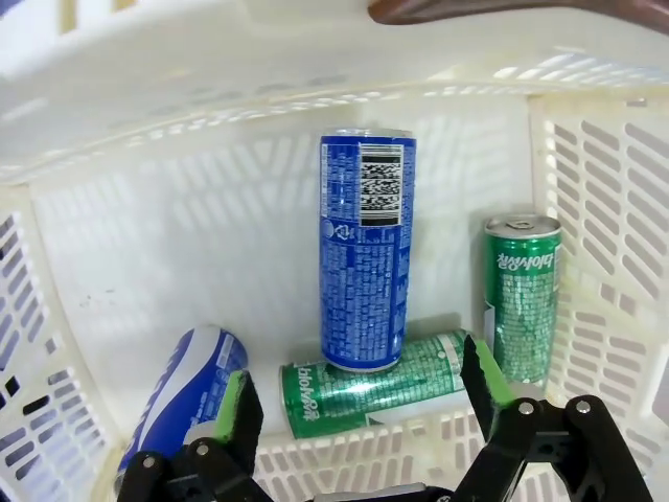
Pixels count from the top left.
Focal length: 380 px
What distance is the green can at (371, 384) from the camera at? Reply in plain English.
Maybe 227 mm.

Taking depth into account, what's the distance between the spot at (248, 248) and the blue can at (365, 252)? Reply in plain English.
Around 81 mm.

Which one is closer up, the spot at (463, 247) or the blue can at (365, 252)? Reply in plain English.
Closer: the blue can at (365, 252)

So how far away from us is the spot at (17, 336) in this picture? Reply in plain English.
Estimated at 180 mm.

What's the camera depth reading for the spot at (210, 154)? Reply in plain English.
Somewhere near 214 mm.

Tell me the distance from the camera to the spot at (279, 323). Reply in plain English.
I'd say 251 mm.

